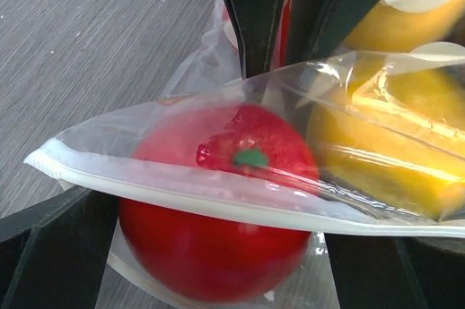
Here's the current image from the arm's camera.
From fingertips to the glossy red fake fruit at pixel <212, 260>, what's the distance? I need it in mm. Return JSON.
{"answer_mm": 47}
